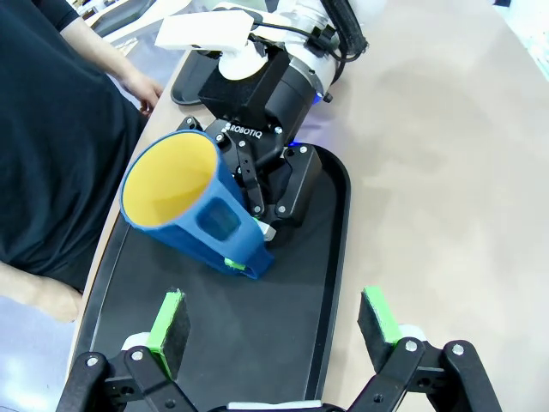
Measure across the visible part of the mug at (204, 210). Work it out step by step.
Actual span ≈ 6.3 cm
Edges: (157, 239), (239, 189)
Span in the image = sqrt((239 - 157)^2 + (239 - 189)^2) = 96 px
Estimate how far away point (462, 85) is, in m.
0.308
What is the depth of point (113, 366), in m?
0.092
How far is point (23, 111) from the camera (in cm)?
29.4
